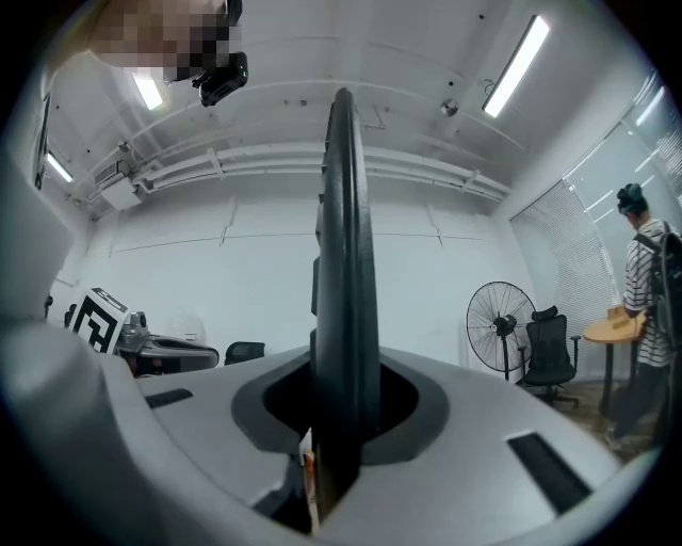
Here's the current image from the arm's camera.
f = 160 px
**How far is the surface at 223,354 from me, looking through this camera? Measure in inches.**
Close to 39.7in.

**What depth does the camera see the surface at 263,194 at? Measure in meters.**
1.536m.

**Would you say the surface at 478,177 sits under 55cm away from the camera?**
No.

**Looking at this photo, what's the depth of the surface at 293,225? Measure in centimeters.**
Maybe 145.1cm.

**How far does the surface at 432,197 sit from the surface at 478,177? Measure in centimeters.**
roughly 62.3cm

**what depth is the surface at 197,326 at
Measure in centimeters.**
It's about 103.5cm away.

